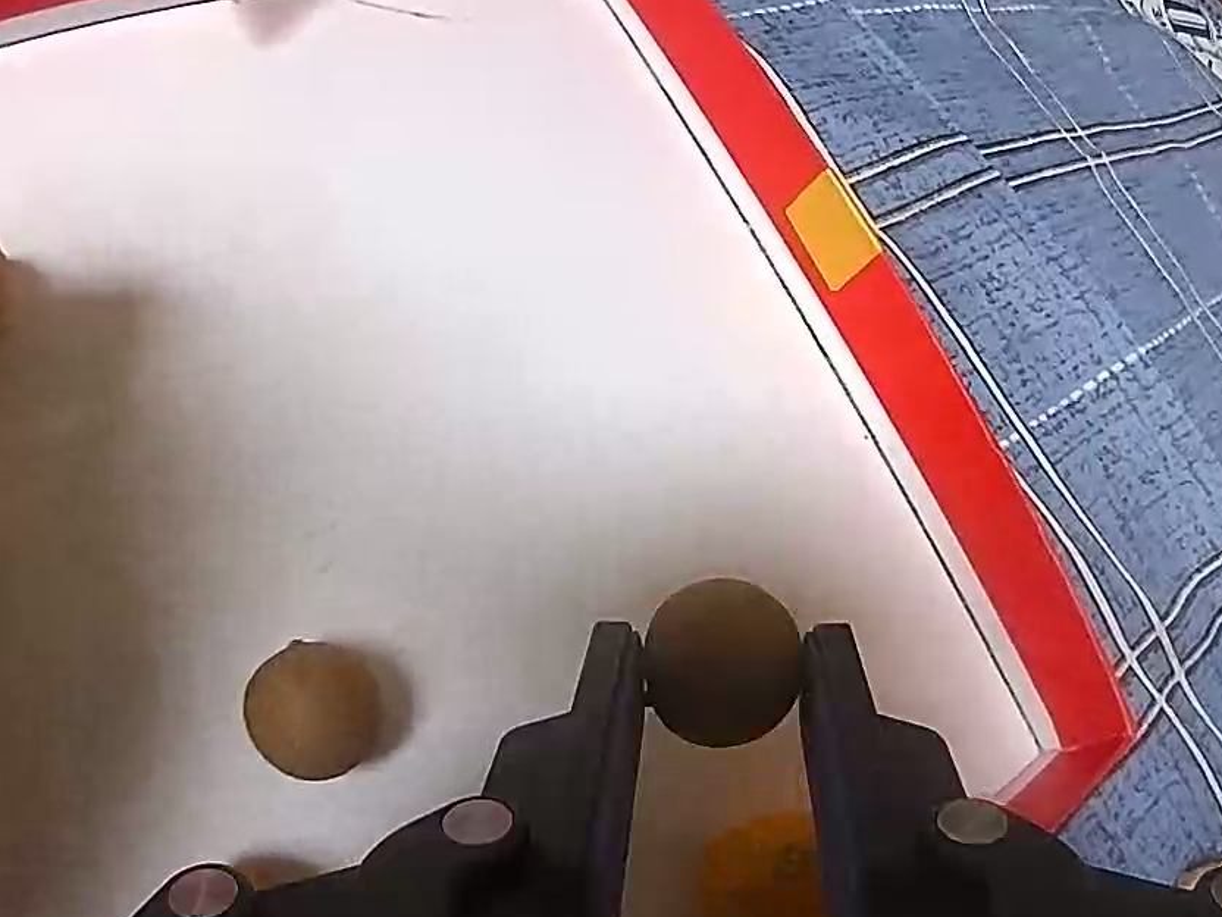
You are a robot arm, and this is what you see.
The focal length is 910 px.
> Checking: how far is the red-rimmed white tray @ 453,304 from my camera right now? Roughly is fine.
about 18 cm
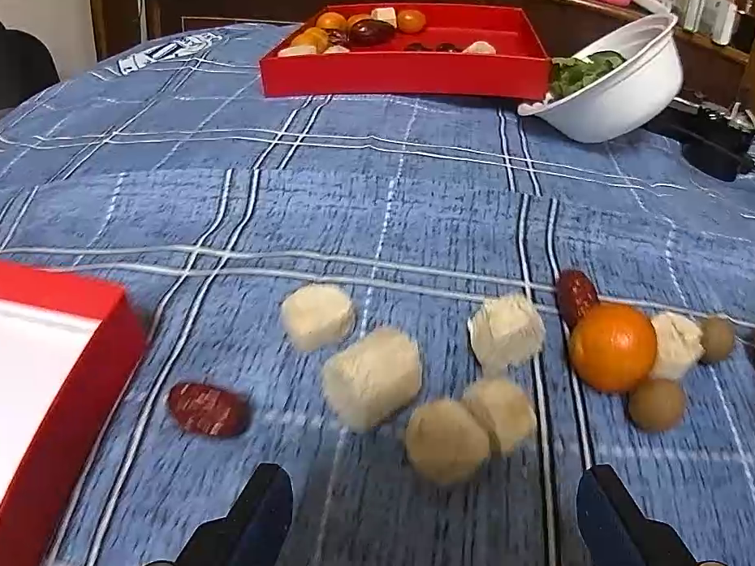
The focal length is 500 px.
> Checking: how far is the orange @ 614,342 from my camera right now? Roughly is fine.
about 17 cm
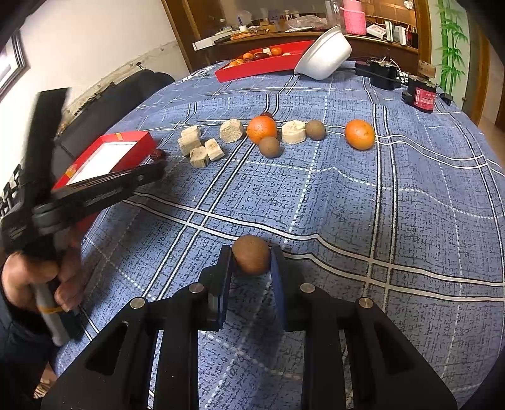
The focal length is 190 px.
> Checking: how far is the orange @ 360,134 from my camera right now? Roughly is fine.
about 16 cm
